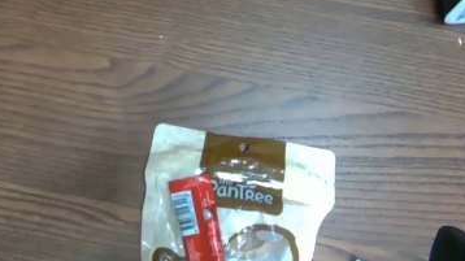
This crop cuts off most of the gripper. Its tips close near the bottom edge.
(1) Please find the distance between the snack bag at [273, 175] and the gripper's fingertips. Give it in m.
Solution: 0.255
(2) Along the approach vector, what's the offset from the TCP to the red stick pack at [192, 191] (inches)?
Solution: 7.5
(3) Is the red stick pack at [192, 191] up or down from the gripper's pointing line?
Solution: down
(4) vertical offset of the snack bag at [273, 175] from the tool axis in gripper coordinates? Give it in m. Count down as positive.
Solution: 0.132
